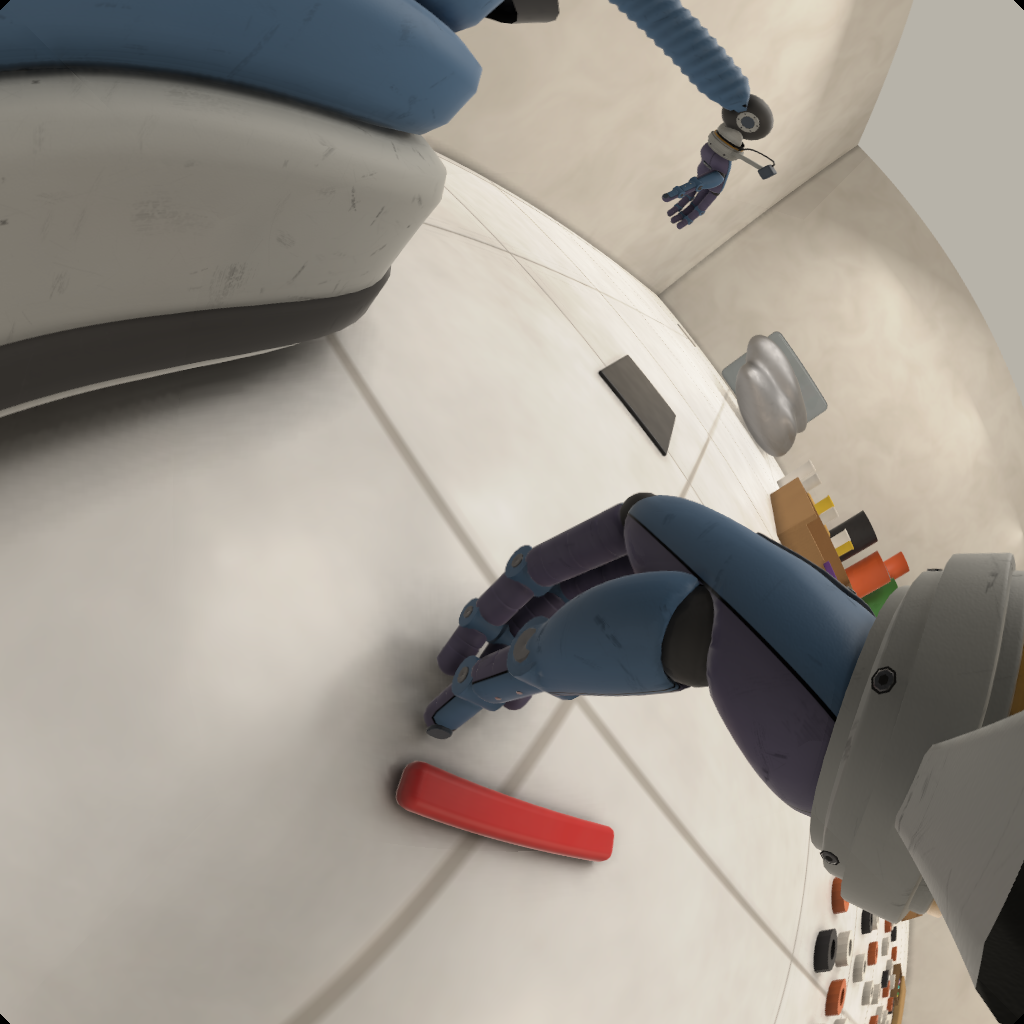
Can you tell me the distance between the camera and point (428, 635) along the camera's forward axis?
19.6cm

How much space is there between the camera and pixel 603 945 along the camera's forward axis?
148 mm

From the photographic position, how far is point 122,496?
0.121m

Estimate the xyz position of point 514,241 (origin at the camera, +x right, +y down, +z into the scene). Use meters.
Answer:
(0.005, -0.542, 0.750)

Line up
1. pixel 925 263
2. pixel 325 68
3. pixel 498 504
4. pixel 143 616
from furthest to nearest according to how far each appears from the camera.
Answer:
pixel 925 263
pixel 498 504
pixel 143 616
pixel 325 68

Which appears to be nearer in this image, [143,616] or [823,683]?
[823,683]

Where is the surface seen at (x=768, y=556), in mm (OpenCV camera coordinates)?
(52, 9, 77)

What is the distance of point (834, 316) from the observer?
8.682ft

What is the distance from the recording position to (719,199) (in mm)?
2045

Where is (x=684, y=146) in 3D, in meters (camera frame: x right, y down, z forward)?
(0.778, -1.649, 1.346)

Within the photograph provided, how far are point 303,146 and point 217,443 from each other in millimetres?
131

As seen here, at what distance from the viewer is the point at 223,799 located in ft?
0.326

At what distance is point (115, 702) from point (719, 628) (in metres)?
0.175

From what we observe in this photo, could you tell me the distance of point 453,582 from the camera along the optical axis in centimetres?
22.4

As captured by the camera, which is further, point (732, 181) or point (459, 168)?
point (732, 181)

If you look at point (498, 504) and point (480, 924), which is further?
point (498, 504)

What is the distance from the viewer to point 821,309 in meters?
2.688

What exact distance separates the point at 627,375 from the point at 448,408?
1.605ft

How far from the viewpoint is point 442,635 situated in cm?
20.2

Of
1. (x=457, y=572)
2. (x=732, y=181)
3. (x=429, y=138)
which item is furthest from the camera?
(x=732, y=181)

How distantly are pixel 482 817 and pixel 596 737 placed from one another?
0.108 m

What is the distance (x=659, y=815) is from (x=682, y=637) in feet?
0.805

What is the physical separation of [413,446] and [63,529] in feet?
0.641
